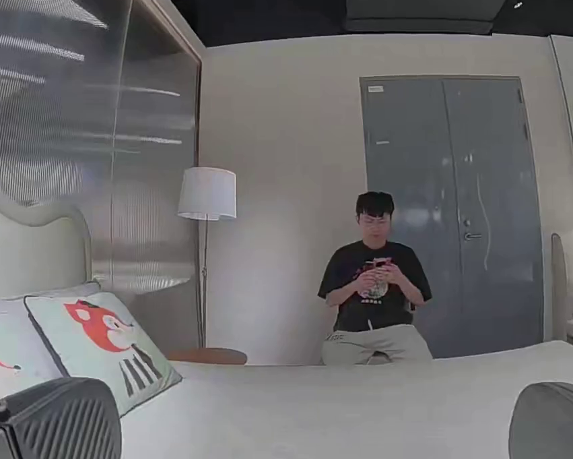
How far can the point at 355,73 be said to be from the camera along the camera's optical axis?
3010 mm

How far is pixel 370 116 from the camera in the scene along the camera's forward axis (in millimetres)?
2982

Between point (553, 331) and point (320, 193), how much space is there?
2.319 metres

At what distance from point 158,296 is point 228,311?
0.779 meters

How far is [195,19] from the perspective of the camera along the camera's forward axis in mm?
3312

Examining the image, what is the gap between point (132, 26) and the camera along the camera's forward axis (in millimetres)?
2050

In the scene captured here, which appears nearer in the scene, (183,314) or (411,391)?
(411,391)

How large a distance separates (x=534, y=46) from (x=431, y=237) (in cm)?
209.1

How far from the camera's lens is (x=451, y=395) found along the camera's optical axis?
961mm

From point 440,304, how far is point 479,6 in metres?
2.458

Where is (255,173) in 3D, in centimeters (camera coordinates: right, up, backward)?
(-25.4, 45.1, -307.7)

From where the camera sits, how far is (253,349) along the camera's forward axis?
9.697ft

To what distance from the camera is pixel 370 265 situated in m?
1.888

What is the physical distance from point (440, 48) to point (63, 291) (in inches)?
128.36

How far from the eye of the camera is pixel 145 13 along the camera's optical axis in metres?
2.187

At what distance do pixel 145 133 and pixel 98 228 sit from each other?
79.5cm

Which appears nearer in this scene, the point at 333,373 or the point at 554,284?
the point at 333,373

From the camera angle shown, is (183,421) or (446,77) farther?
(446,77)

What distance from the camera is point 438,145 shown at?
9.475 feet

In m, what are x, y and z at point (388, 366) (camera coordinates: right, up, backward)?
(0.357, -0.496, -1.284)

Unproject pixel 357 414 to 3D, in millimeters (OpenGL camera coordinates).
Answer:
(178, -488, -919)

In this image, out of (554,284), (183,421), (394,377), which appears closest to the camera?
(183,421)

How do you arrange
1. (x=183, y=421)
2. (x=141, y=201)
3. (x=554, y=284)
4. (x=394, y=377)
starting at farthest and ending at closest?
1. (x=554, y=284)
2. (x=141, y=201)
3. (x=394, y=377)
4. (x=183, y=421)
